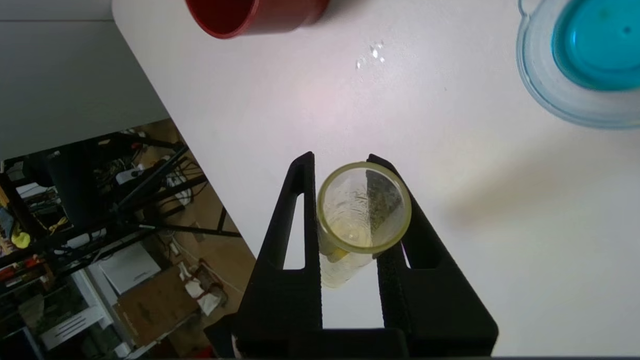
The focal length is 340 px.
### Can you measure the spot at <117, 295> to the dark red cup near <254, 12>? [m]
I get 2.59 metres.

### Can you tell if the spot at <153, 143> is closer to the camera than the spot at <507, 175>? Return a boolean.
false

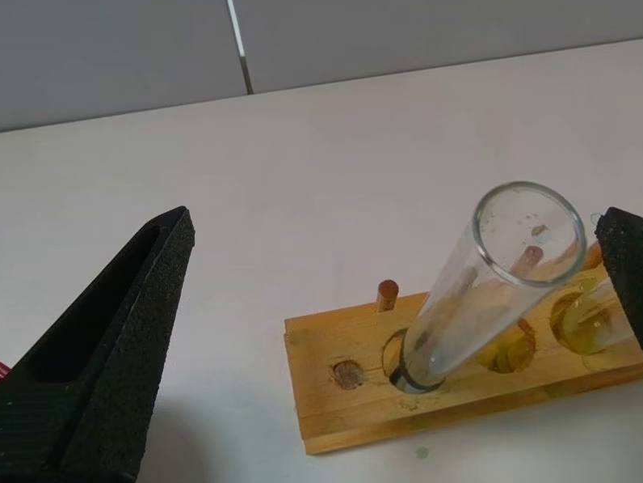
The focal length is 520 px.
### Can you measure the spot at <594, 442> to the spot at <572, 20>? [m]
I get 0.26 metres.

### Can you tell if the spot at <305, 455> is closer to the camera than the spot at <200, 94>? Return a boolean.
true

